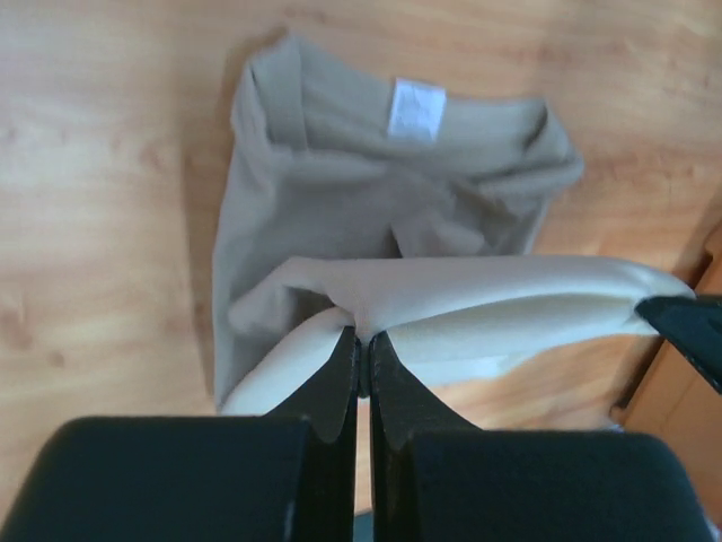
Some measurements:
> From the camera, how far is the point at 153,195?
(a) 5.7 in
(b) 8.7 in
b
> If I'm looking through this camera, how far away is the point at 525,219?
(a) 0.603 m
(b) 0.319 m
b
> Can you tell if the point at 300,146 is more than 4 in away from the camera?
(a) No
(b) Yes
b
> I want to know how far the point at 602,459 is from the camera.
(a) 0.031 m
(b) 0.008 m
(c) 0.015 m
a
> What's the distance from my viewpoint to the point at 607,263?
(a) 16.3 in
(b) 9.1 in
b
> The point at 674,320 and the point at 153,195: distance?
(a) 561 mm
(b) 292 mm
b
